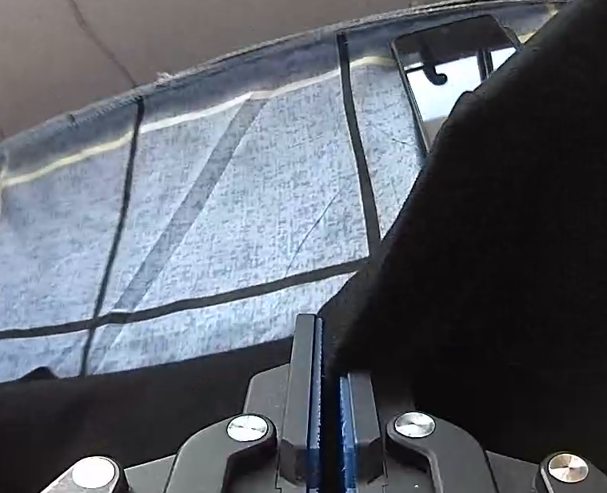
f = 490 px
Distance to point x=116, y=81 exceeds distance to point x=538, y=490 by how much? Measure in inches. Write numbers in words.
Twenty-one inches
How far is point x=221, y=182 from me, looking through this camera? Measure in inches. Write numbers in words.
Twelve inches
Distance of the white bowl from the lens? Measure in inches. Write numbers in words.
No white bowl in view
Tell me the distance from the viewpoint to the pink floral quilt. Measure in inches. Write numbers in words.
Not in this picture
